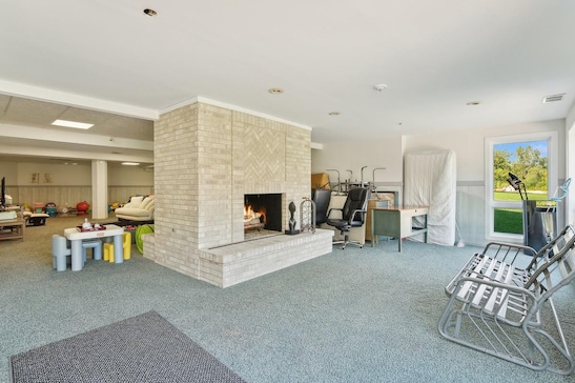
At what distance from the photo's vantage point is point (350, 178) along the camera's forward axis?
7555 millimetres

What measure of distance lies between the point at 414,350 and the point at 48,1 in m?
3.42

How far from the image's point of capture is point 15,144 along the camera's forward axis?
24.5 ft

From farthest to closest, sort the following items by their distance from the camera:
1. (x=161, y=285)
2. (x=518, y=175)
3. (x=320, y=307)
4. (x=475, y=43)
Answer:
1. (x=518, y=175)
2. (x=161, y=285)
3. (x=320, y=307)
4. (x=475, y=43)

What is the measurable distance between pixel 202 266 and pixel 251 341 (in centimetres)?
174

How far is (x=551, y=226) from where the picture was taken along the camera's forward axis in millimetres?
4550

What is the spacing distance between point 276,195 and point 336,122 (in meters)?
1.73

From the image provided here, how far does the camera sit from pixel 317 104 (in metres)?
4.32

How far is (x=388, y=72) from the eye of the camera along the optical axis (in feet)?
9.96

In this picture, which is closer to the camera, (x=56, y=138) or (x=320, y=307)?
(x=320, y=307)

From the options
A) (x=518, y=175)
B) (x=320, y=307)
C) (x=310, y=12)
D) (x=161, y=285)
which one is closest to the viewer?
(x=310, y=12)

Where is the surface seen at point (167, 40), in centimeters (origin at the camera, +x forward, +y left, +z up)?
(247, 97, 122)

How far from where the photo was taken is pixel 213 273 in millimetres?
3720

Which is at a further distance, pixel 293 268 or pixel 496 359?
pixel 293 268

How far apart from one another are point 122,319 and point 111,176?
1266cm

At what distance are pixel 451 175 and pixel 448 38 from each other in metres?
4.16

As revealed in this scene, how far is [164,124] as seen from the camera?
4642mm

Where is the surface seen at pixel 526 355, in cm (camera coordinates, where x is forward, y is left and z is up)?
(210, -173, -118)

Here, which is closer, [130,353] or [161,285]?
[130,353]

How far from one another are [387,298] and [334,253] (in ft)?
6.83

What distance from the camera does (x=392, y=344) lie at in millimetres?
2264

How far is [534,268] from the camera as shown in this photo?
10.4 feet

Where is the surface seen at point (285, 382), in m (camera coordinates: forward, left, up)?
(1.87, 0.01, -1.18)
